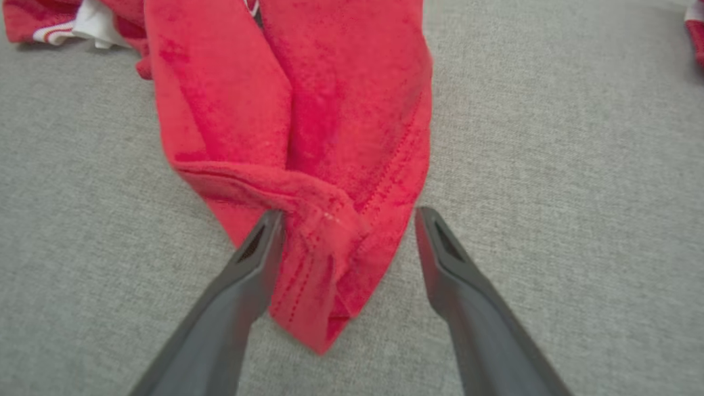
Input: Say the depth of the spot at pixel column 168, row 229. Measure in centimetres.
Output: 13.2 centimetres
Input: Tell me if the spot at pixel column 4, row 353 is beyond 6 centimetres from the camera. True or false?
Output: true
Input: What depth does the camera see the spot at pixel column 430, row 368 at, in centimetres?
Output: 10.9 centimetres
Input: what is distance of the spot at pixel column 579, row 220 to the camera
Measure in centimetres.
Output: 13.6 centimetres
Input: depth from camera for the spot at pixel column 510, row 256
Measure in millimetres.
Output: 128 millimetres
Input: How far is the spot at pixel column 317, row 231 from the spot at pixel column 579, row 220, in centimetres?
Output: 10.6 centimetres
